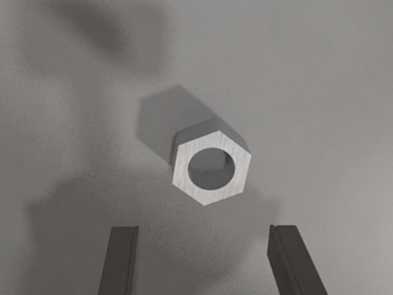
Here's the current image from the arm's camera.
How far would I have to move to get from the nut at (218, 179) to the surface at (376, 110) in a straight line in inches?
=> approx 2.5 inches
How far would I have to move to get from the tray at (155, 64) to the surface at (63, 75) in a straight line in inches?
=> approx 1.3 inches
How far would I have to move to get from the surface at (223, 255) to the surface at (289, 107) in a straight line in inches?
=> approx 2.7 inches
